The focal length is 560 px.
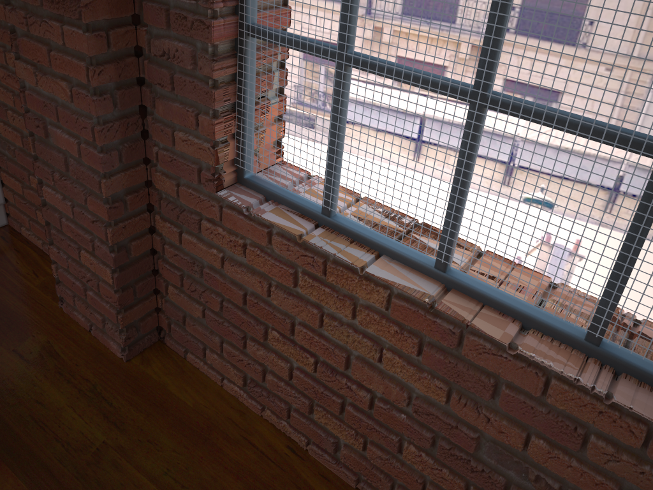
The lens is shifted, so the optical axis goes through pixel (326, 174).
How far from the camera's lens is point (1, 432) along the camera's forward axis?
1558mm

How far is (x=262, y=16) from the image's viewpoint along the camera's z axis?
1350 mm

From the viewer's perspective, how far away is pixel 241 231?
142 cm

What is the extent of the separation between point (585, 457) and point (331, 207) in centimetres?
70

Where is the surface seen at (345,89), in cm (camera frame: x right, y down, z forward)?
(4, -18, 119)

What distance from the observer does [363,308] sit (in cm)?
126

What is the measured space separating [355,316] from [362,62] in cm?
57

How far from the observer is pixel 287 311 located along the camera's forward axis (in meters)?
1.42

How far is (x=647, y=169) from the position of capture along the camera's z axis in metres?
4.19

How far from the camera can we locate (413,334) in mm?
1196

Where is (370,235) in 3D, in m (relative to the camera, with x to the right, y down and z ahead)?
(0.10, 0.14, 1.29)

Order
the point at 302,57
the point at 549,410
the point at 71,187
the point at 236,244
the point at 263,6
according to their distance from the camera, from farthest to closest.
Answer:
1. the point at 302,57
2. the point at 71,187
3. the point at 236,244
4. the point at 263,6
5. the point at 549,410

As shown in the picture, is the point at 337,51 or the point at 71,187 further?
the point at 71,187

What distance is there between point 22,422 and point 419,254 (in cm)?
124

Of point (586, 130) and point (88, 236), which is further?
point (88, 236)

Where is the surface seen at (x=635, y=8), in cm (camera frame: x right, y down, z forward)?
(211, -113, 383)

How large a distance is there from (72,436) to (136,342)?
0.34 m

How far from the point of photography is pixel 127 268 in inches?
66.0

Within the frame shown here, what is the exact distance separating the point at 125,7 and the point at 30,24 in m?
0.29

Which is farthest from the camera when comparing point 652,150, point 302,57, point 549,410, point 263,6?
point 302,57

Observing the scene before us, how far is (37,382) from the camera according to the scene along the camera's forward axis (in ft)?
5.62

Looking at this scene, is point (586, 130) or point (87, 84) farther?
point (87, 84)

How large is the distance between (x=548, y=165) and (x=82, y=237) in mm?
3798
